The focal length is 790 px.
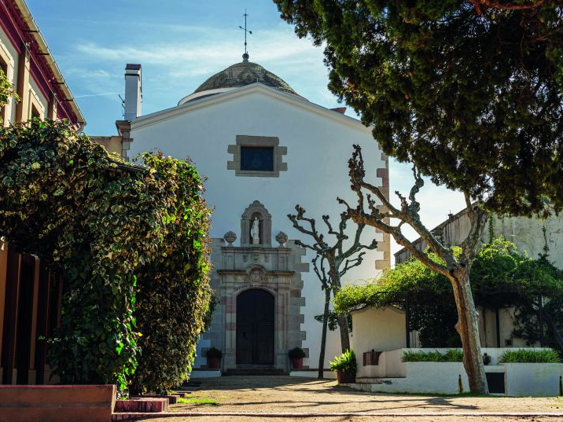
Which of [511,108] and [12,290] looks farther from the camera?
[12,290]

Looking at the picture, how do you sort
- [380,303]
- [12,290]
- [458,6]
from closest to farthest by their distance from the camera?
[458,6], [12,290], [380,303]

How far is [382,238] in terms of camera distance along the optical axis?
88.1ft

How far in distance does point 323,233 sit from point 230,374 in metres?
5.56

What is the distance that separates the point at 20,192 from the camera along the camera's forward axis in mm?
8638

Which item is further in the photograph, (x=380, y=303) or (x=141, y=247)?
(x=380, y=303)

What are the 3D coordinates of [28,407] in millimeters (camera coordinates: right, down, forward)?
(-2529, 1967, 7884)

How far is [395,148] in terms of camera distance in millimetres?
10298

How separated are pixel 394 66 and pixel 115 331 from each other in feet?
14.3

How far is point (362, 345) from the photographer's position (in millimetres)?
19658

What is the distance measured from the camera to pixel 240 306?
26.4 meters

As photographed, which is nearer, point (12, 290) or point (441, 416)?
point (441, 416)

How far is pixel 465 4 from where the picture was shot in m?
8.96

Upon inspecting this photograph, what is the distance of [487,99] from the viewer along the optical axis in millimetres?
9198

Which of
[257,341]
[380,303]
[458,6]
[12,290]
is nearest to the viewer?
[458,6]

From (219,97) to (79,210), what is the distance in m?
18.5

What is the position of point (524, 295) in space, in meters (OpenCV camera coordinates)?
(5.58, 1.95, 18.08)

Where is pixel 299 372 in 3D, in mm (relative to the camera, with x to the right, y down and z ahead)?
(586, 5112, 25001)

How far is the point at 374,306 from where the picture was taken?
18.9 m

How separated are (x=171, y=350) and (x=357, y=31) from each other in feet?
17.3

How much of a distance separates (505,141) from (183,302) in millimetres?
5096

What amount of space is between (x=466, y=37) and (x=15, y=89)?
9.64 m

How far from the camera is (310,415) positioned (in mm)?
8485
